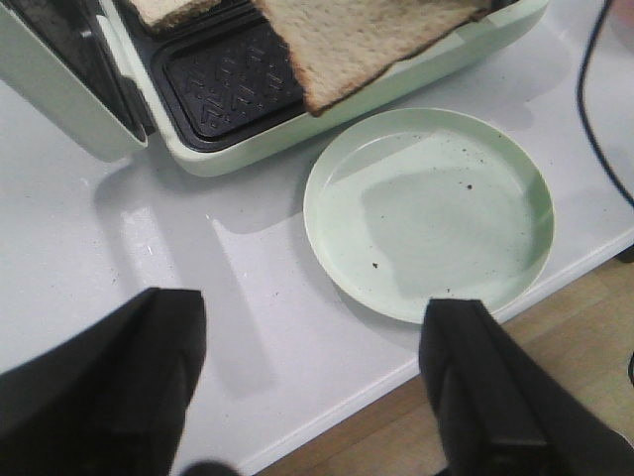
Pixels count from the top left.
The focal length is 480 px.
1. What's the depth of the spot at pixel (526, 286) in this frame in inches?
13.1 inches.
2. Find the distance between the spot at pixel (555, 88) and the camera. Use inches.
17.1 inches.
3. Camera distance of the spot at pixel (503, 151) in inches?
15.5 inches.
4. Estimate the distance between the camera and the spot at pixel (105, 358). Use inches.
3.2 inches.
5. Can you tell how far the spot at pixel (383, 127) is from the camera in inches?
16.1 inches.
